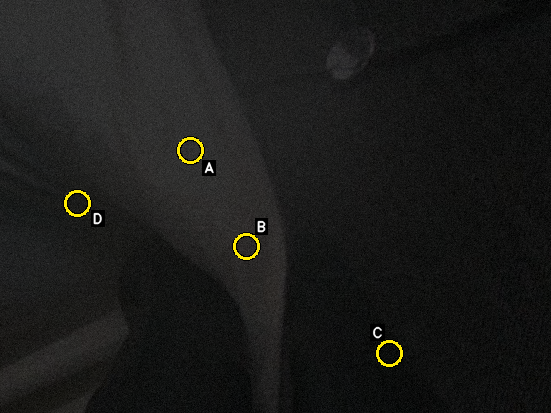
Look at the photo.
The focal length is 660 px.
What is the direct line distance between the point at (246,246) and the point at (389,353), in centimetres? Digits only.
1.8
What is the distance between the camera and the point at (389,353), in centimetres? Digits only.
6.8
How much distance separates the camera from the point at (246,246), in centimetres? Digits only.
7.1
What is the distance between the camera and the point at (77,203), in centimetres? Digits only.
8.9
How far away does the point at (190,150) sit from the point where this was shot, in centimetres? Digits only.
7.5
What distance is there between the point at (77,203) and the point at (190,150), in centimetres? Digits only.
2.3
